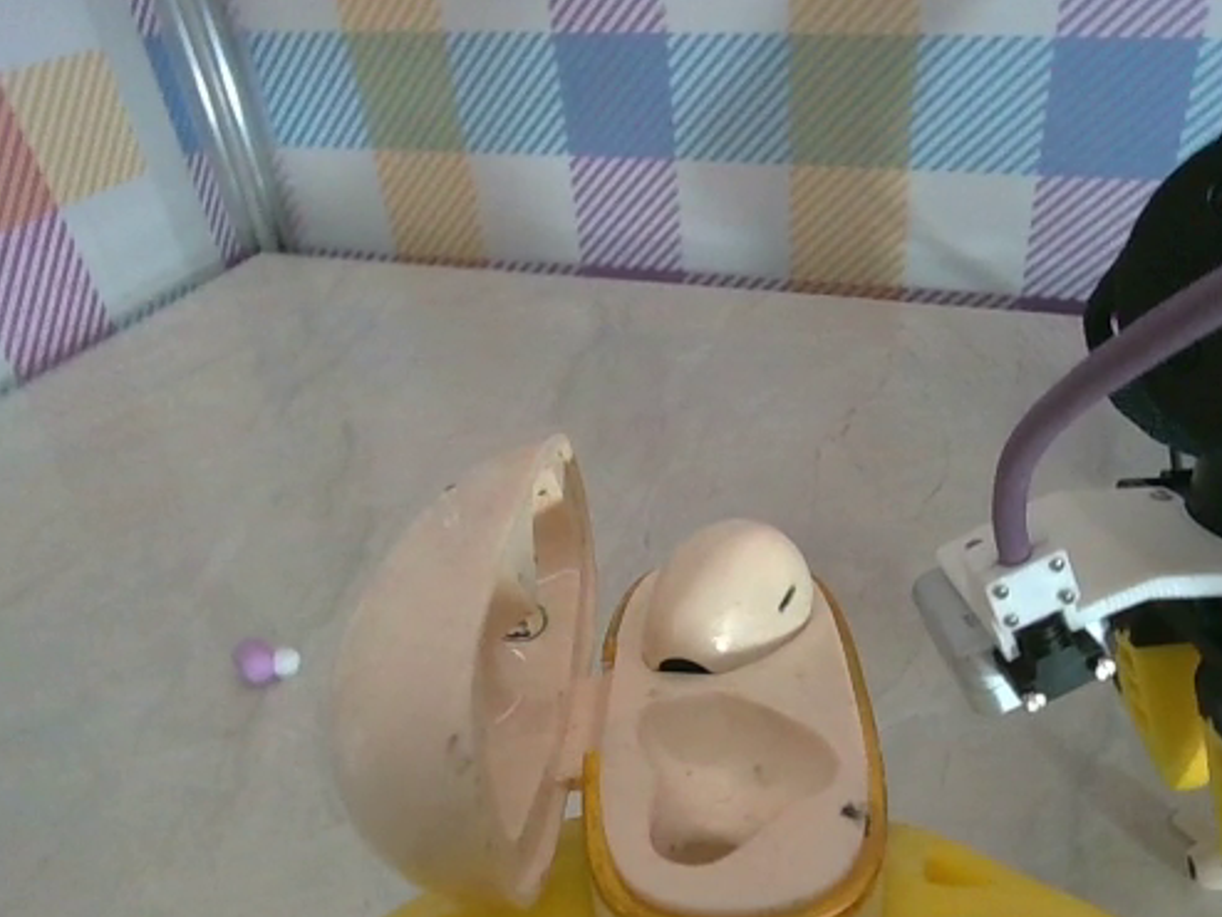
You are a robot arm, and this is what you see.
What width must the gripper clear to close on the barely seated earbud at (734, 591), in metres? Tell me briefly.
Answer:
Around 0.014 meters across.
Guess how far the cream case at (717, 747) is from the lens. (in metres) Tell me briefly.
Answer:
Maybe 0.078 meters.
